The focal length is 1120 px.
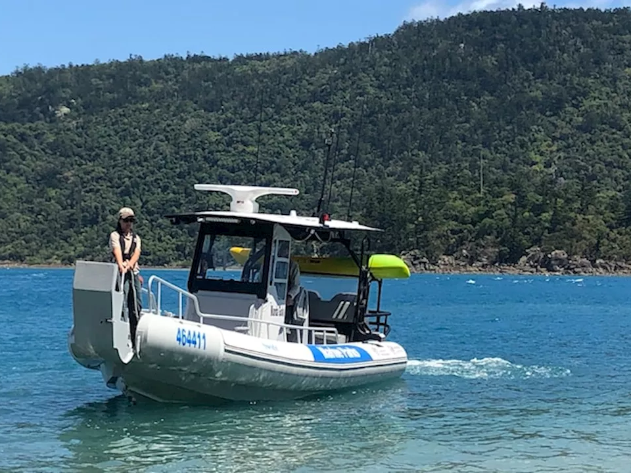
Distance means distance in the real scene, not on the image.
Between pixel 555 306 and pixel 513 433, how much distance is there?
44.8 metres

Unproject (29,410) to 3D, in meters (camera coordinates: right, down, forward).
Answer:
(-4.54, 2.77, 17.71)

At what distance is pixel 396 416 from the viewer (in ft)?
58.2

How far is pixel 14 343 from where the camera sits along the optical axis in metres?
33.1

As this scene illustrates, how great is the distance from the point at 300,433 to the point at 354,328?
16.3ft

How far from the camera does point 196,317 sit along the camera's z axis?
55.7 feet

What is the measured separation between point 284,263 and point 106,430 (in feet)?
13.5

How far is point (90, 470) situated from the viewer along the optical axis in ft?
43.5

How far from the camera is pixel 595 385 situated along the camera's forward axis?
73.6 feet

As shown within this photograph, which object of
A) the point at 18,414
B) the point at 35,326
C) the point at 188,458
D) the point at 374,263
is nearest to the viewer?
the point at 188,458

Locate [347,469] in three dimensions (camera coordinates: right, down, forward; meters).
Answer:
(0.39, 2.83, 13.66)

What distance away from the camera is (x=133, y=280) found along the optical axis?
14.4m

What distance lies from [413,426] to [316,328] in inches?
98.2

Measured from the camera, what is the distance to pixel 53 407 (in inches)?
707

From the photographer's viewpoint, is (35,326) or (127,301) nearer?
(127,301)

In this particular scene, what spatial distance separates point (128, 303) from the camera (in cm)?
1442

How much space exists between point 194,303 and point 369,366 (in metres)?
3.95

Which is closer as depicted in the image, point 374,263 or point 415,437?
point 415,437

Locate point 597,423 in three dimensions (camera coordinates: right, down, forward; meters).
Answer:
(4.33, 2.87, 17.42)

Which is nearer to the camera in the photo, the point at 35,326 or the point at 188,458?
the point at 188,458

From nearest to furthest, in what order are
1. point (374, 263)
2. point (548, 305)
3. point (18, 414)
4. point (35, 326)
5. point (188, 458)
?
point (188, 458)
point (18, 414)
point (374, 263)
point (35, 326)
point (548, 305)

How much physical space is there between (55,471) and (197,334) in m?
3.02

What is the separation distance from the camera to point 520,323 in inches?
1766
